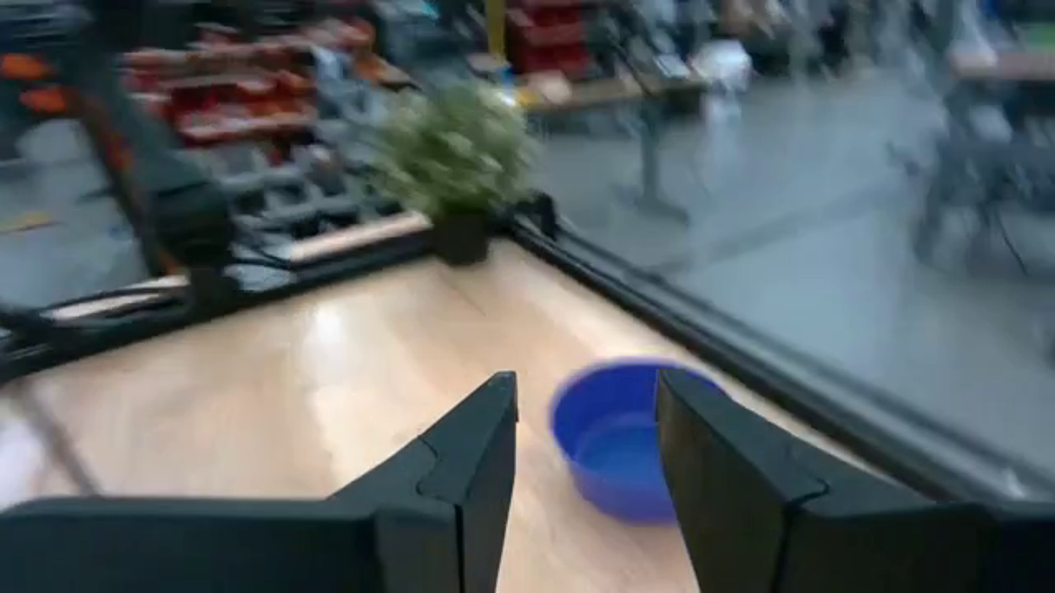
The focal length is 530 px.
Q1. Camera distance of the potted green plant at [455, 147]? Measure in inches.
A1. 21.9 inches.

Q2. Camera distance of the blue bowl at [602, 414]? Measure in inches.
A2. 15.5 inches.

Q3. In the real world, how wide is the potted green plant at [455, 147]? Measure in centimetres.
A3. 16.6 centimetres.

